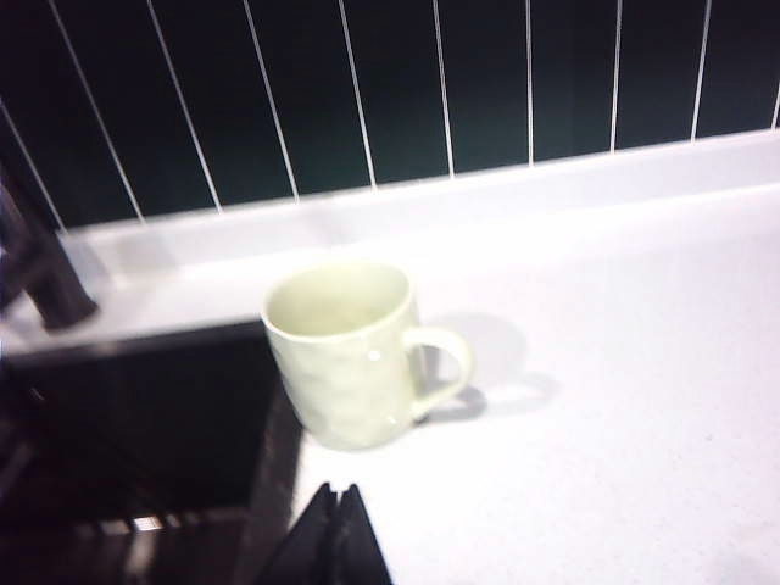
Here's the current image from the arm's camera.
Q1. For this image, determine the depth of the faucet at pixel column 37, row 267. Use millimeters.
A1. 463 millimeters

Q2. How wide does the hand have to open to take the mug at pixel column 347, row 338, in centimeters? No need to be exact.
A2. 9 centimeters

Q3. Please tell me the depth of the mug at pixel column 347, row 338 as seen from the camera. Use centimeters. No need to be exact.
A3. 28 centimeters

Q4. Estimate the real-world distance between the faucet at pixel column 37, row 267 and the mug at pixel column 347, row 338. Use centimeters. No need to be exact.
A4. 33 centimeters

